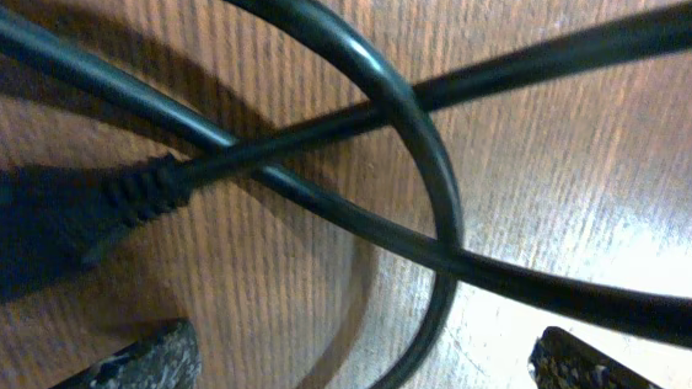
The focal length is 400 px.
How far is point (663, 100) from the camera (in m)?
0.105
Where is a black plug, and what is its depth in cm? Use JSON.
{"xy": [58, 213], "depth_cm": 7.0}
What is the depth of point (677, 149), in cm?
11.4
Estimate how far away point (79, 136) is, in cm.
7.0
